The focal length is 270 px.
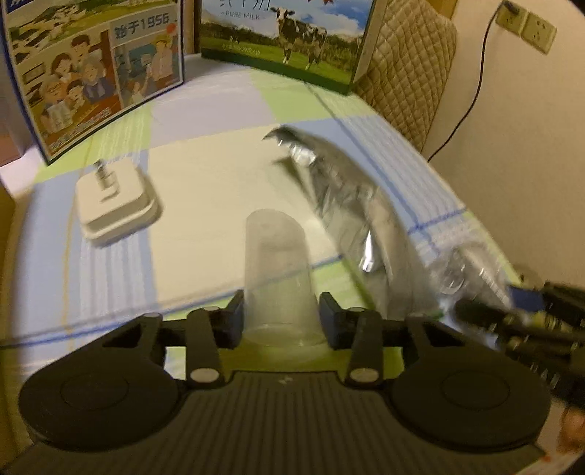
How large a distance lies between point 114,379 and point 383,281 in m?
0.131

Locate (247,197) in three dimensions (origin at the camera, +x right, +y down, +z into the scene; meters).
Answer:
(-0.031, -0.028, 0.222)

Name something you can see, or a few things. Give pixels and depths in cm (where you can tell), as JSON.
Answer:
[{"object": "clear plastic cup", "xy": [276, 270]}, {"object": "white charger plug", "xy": [117, 205], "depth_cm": 16.8}]

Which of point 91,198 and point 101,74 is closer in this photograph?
point 91,198

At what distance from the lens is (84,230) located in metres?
0.163

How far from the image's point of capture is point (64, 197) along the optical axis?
19.5 centimetres

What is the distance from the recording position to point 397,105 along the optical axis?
0.619m

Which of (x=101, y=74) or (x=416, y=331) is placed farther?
(x=101, y=74)

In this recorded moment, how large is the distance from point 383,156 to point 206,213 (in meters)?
0.201

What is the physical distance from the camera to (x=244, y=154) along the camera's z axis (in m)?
0.254

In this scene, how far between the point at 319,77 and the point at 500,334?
38.1cm

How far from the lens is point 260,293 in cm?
13.7

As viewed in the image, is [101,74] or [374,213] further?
[101,74]

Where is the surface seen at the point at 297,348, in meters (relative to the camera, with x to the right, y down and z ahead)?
(0.007, 0.072, 0.158)

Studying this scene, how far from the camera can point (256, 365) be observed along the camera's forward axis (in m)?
0.149

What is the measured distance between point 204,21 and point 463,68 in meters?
0.683

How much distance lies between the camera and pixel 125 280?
6.51 inches

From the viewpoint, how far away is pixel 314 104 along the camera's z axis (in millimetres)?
329
